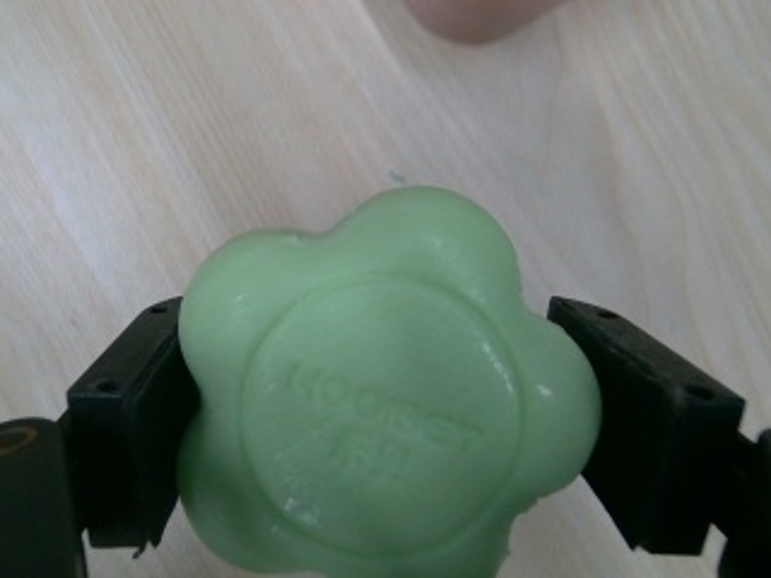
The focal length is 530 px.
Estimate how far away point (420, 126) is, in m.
0.15
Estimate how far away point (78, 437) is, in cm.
6.5
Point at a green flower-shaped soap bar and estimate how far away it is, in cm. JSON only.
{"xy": [398, 415], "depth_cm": 6.6}
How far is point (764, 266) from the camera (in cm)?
15.5
